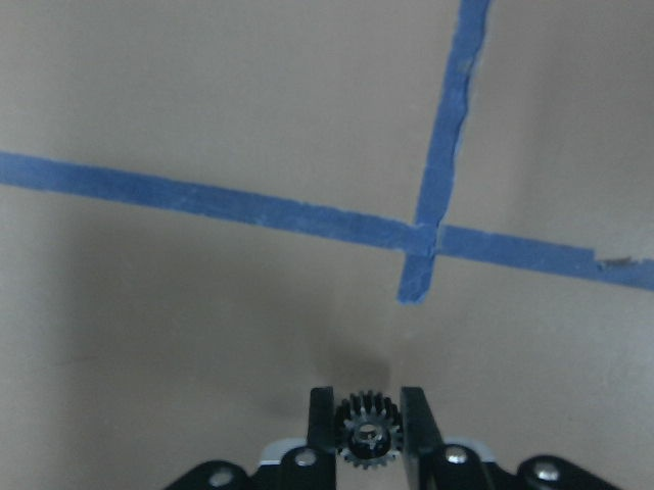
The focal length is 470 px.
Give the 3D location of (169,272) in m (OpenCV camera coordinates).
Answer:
(-0.052, 0.008, 0.155)

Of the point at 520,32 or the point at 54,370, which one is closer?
the point at 520,32

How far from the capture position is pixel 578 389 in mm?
163

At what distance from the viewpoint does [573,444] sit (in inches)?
6.58

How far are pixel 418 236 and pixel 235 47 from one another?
0.080 m

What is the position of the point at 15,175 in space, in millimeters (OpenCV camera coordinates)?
(-99, -23, 148)

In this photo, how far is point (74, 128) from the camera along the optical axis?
0.477 ft

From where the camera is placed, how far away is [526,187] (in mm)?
148

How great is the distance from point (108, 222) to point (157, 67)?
5.0 centimetres

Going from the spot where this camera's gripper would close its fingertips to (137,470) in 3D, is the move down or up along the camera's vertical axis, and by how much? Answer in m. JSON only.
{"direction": "down", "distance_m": 0.023}

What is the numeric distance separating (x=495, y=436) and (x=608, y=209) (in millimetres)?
86

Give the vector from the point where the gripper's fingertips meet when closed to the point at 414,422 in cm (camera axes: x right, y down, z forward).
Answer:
(1.1, -1.0, -3.1)

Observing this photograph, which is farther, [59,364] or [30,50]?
[59,364]

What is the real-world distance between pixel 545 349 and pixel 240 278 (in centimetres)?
10.5

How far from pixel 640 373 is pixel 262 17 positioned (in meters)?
0.169

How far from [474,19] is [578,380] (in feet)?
0.401

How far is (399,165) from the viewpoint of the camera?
14.7 cm

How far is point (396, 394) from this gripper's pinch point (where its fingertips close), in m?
0.013

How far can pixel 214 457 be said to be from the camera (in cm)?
16.9

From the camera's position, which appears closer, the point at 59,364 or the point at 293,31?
the point at 293,31

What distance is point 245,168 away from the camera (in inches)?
5.81

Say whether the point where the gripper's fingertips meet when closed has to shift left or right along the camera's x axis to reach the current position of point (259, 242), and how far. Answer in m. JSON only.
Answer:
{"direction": "left", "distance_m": 0.035}

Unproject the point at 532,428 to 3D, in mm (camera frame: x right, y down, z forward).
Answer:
(71, 64, 166)

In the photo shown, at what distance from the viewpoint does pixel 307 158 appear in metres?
0.147

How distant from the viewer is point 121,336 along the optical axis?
6.27 inches
